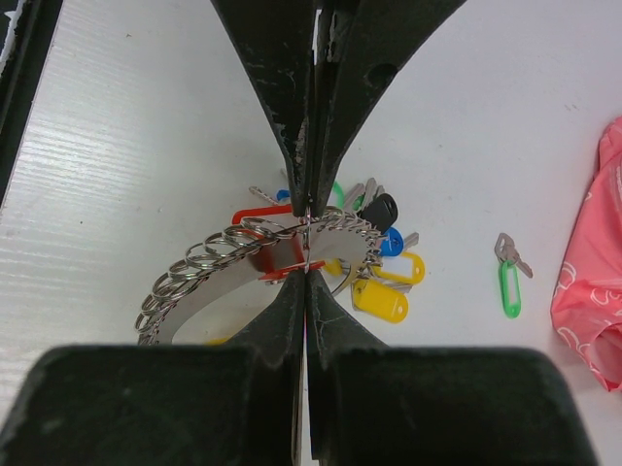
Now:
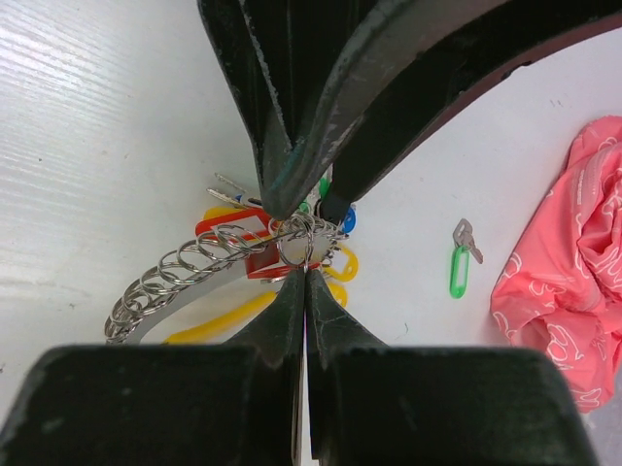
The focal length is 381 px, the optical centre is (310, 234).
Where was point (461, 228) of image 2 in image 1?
[501, 243]
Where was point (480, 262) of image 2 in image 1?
[530, 276]
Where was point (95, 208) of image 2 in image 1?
[136, 262]
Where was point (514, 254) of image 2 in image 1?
[565, 264]
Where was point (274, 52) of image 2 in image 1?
moved
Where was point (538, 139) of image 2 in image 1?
[562, 144]
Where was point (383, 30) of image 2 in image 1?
moved
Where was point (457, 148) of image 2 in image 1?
[480, 163]
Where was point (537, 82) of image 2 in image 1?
[547, 90]
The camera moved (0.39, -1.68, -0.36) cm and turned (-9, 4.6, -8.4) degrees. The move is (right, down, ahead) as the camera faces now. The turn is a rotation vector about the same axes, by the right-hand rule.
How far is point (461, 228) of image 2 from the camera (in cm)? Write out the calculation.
In image 1: (501, 243)
Lens distortion: small
Without the rotation = (501, 243) rotated by (9, -4.6, 8.4) degrees = (466, 209)
Disparity in y = 209 - 228 = -19 px
Pixels from centre = 209 - 234 = -25 px
Depth = (focal length * move down - pixels from centre * move ahead) / disparity = (381 * (-1.68) - (-25) * (-0.36)) / (-19) = (-640.08 - 9) / (-19) = -649.08 / (-19) = 34.2 cm
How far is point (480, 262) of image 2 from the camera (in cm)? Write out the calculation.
In image 1: (530, 276)
Lens distortion: small
Without the rotation = (530, 276) rotated by (9, -4.6, 8.4) degrees = (485, 244)
Disparity in y = 244 - 262 = -18 px
Pixels from centre = 244 - 234 = 10 px
Depth = (focal length * move down - pixels from centre * move ahead) / disparity = (381 * (-1.68) - 10 * (-0.36)) / (-18) = (-640.08 - (-3.6)) / (-18) = -636.48 / (-18) = 35.4 cm
